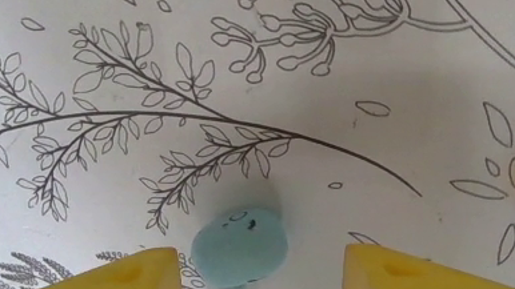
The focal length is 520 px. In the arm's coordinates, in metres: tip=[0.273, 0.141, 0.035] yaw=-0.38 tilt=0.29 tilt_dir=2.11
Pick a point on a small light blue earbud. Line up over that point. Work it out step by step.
Small light blue earbud: pixel (242, 247)
Where the gripper would land: (286, 203)
Offset right in the image ≈ -0.009 m
Offset up in the image ≈ -0.008 m
Image right, in the arm's axes = (cos(yaw), sin(yaw)) = (cos(-0.38), sin(-0.38)) = (0.929, -0.371)
Image up, in the arm's axes = (-sin(yaw), cos(yaw)) = (0.371, 0.929)
Move = offset right × image right + offset up × image up = -0.009 × (0.929, -0.371) + (-0.008) × (0.371, 0.929) = (-0.011, -0.004) m
Goal = tip + move = (0.273, 0.141) + (-0.011, -0.004) = (0.262, 0.137) m
Length of the move = √((-0.011)² + (-0.004)²) = 0.012 m
Lined up before the move (within 0.02 m)? 0.012 < 0.02, so yes
